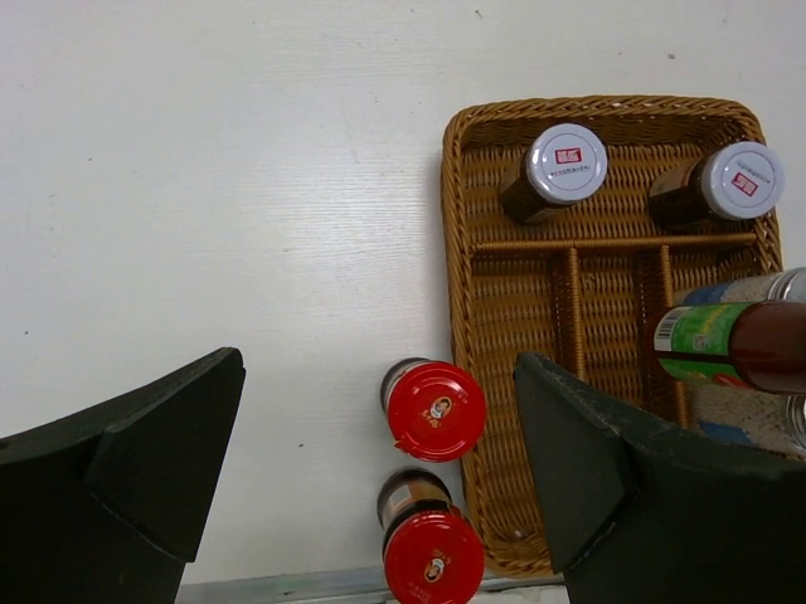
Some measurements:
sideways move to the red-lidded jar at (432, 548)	right: 31 millimeters
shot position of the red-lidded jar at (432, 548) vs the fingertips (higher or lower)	lower
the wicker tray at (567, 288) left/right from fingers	right: 157 millimeters
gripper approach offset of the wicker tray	207 millimeters
